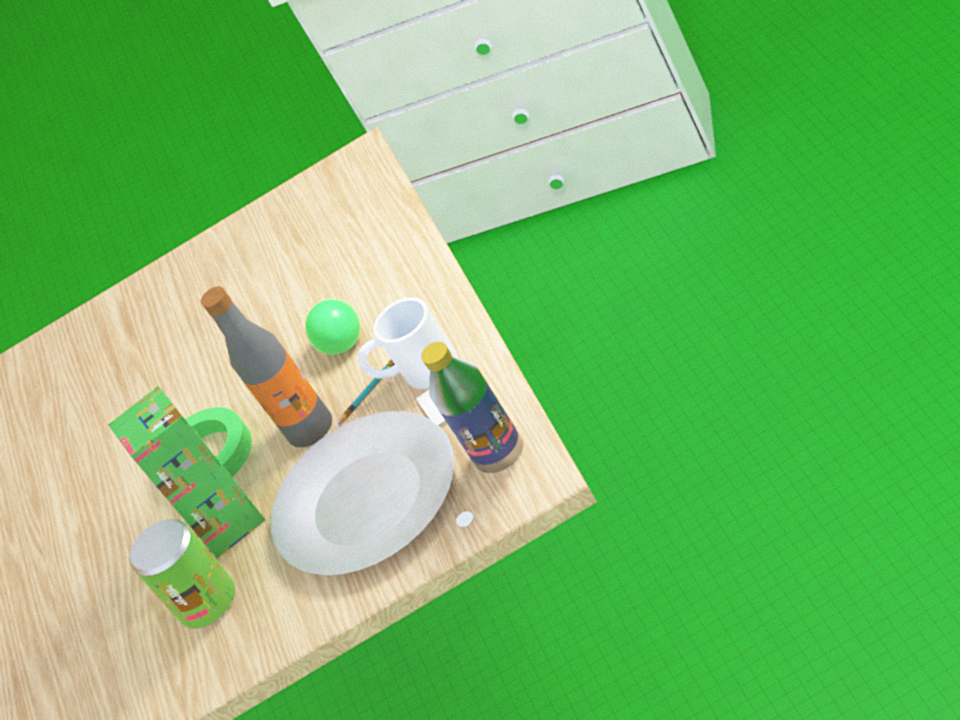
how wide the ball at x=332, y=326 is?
0.2 ft.

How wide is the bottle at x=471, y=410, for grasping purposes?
0.2 ft.

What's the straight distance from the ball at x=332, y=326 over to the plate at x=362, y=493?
0.8 ft.

